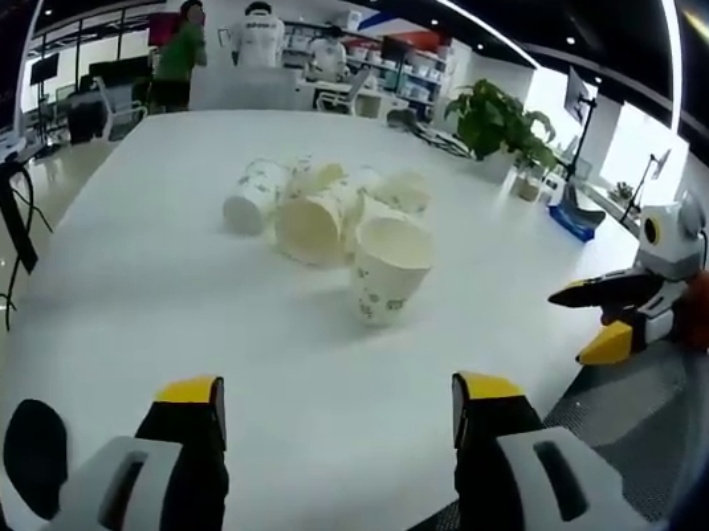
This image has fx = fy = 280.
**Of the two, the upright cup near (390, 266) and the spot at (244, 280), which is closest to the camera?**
upright cup near (390, 266)

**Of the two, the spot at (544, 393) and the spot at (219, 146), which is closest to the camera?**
spot at (544, 393)

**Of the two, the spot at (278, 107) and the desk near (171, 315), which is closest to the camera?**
desk near (171, 315)

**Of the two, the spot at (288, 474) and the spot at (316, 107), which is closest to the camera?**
spot at (288, 474)

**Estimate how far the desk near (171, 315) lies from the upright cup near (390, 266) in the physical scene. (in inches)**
8

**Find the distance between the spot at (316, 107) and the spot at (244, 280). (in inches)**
112

